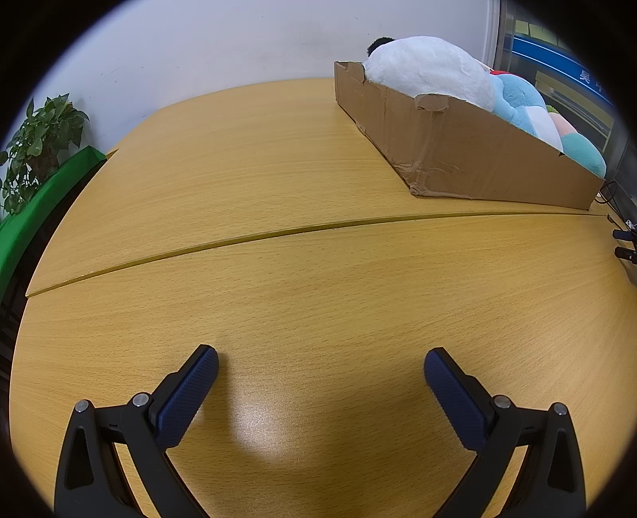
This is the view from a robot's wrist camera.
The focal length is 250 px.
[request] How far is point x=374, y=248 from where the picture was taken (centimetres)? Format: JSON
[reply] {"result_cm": 19.0}
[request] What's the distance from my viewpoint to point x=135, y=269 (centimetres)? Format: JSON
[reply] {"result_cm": 16.8}
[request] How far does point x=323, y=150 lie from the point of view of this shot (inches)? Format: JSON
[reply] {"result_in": 11.3}
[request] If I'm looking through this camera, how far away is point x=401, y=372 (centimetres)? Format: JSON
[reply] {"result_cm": 13.0}
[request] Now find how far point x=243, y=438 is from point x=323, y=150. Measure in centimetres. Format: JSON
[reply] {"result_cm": 30.8}
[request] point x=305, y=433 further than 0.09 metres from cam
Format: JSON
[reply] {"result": true}
